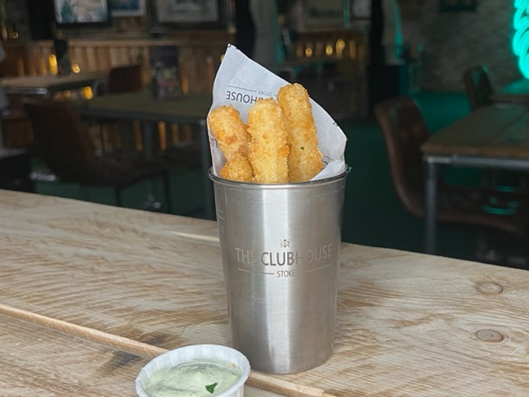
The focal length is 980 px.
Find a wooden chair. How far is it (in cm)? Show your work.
Pixel: (450, 196)
Opposite edges: (374, 112), (523, 234)
Apparent size = √((523 - 374)² + (234 - 112)²) = 193 px
Real size ≈ 65.3 cm
Distance = focal length · real size / apparent size = 980 · 65.3 / 193 = 331.6 cm
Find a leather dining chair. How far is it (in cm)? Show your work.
Pixel: (81, 151)
Opposite edges: (24, 106), (169, 201)
Apparent size = √((169 - 24)² + (201 - 106)²) = 173 px
Real size ≈ 70.0 cm
Distance = focal length · real size / apparent size = 980 · 70.0 / 173 = 396.5 cm
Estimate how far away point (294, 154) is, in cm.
155.9
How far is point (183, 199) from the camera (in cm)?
487.0
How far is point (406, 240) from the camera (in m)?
4.162
